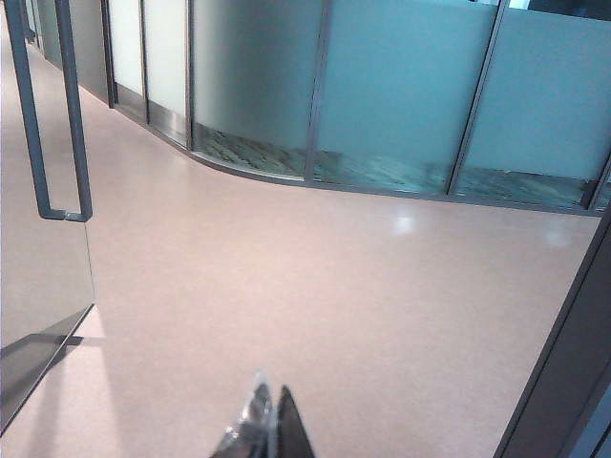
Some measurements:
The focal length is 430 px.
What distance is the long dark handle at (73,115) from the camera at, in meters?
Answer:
about 1.103m
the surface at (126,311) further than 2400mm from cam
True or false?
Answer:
false
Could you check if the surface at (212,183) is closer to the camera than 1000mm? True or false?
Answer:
false
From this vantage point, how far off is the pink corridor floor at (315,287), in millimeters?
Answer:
about 1721mm
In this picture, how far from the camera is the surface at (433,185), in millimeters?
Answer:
about 2815mm
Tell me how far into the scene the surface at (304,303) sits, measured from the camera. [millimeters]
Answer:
about 1613mm
